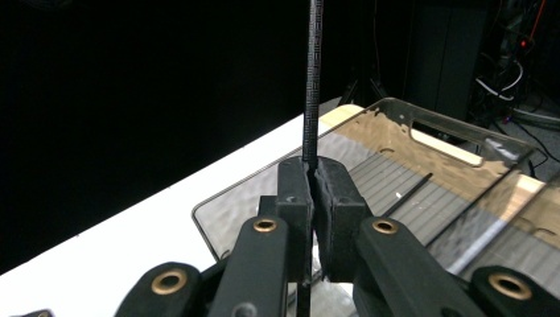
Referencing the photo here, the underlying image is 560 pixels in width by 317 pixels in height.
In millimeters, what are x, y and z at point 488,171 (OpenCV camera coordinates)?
(201, 12, 276)

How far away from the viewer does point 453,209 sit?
28.7cm

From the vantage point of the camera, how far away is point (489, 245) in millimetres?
180

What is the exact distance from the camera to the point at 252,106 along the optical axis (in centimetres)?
108.6

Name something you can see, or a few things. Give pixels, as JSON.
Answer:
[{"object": "thin black chopstick", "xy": [313, 79]}]

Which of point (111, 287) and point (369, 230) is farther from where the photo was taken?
point (111, 287)

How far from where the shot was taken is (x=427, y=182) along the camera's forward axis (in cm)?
32.1

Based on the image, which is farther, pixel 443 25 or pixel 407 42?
pixel 407 42

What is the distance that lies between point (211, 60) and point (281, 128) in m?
0.571

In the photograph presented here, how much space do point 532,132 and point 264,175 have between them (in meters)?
1.551

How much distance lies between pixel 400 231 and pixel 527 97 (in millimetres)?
1776

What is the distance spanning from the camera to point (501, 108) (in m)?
1.297

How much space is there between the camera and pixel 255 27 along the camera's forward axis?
3.145ft

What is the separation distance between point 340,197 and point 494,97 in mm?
1503

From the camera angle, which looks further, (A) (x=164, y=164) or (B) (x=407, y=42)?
(B) (x=407, y=42)

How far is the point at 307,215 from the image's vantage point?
2.93 inches

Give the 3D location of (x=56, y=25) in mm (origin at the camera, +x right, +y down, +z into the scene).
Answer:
(-526, -313, 671)

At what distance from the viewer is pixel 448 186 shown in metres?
0.310
